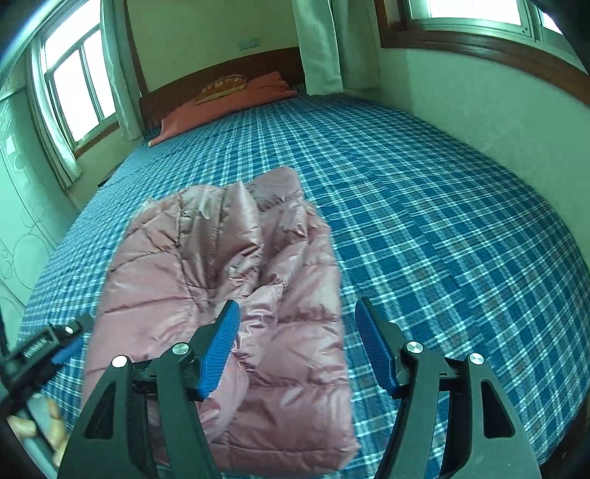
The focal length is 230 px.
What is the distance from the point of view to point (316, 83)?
69.6cm

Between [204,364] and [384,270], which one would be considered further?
[384,270]

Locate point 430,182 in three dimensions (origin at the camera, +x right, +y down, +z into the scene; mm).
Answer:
(230, -106, 328)

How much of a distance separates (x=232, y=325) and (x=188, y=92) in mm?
1767

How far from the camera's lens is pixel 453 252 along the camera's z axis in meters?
0.223

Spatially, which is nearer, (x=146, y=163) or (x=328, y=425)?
(x=328, y=425)

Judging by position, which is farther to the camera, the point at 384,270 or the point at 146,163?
the point at 146,163

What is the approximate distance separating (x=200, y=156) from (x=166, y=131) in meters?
0.842

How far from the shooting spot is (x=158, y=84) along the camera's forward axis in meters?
1.136

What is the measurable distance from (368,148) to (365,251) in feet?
1.004

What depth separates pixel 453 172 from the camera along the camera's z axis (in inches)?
13.46

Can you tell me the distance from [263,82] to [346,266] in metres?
1.397

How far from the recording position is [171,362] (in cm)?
6.0

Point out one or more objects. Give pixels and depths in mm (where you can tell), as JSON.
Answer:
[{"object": "blue-and-white plaid bedspread", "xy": [424, 228], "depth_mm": 259}, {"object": "dark wooden headboard", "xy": [221, 77]}, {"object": "shiny pink quilted puffer jacket", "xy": [236, 294]}, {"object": "orange-red pillow", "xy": [228, 107], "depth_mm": 1074}]

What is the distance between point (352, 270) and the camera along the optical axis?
23.8cm

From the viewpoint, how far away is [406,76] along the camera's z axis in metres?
0.562

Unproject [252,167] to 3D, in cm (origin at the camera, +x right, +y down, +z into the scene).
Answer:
(-10.1, -17.1, 47.2)

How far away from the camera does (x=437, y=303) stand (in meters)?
0.187
